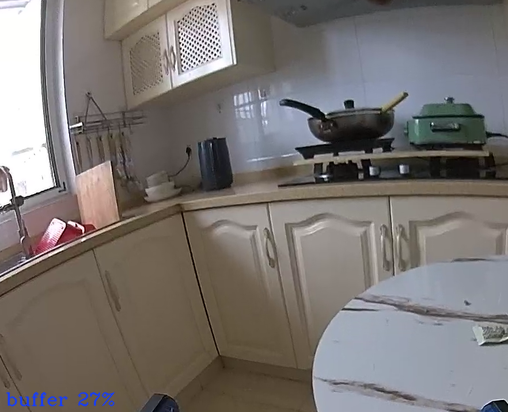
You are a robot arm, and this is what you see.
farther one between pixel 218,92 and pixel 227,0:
pixel 218,92
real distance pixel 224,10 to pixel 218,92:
0.54 m
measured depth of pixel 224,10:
1.47 m
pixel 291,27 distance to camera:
1.64 m
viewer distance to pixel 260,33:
1.62 m
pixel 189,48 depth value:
1.60 m
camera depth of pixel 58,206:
1.46 m
